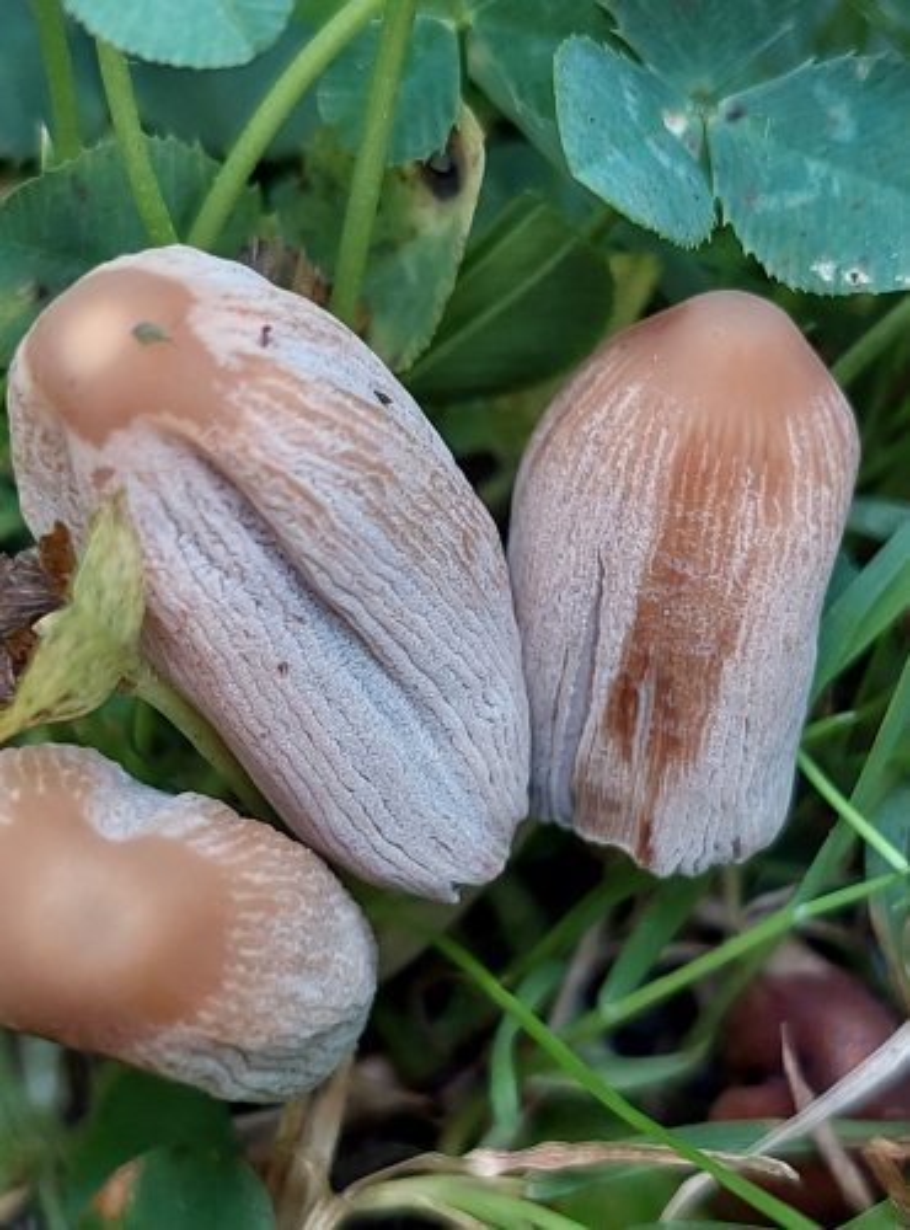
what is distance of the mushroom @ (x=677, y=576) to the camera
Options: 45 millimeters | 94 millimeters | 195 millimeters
195 millimeters
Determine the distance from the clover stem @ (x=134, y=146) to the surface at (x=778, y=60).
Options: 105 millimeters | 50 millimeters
50 millimeters
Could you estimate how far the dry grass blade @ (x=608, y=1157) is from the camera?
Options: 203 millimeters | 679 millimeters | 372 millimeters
203 millimeters
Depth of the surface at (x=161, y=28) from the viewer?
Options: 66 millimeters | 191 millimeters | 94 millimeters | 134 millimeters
191 millimeters
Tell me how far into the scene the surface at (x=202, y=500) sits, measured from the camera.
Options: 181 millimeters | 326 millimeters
181 millimeters
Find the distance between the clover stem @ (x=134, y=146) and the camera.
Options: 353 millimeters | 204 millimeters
204 millimeters
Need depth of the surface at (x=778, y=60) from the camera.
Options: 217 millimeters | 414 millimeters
217 millimeters
